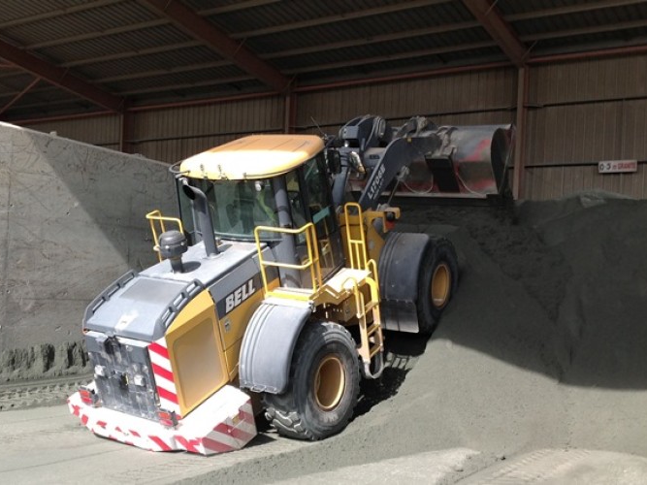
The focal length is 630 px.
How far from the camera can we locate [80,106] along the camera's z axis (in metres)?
23.2

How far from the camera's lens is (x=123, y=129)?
865 inches

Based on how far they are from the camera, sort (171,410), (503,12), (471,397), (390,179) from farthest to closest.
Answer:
(503,12) > (390,179) > (471,397) > (171,410)

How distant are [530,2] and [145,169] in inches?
334

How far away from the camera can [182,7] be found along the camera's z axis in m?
14.3

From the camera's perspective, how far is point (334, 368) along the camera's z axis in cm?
577

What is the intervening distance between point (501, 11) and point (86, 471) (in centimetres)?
1181

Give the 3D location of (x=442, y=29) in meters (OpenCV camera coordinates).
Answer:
(2.61, -4.65, 13.83)

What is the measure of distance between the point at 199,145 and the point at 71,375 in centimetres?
1396

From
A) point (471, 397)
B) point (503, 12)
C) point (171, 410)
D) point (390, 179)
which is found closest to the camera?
point (171, 410)

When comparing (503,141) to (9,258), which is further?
(503,141)

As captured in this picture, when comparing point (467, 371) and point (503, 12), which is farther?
point (503, 12)

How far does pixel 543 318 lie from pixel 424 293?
1337 mm

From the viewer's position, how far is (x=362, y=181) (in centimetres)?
747

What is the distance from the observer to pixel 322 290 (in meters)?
5.79

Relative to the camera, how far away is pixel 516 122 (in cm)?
1469

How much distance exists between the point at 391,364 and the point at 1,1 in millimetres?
13856

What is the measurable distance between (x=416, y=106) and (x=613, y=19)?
5.02 meters

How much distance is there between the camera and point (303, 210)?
19.2 feet

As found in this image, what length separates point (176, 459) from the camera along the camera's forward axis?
4.92 meters

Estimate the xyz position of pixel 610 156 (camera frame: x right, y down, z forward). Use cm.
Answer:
(625, -187, 1377)

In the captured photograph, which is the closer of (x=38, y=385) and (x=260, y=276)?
(x=260, y=276)

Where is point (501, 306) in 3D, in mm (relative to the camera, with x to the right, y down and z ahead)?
(2037, 725, 7223)
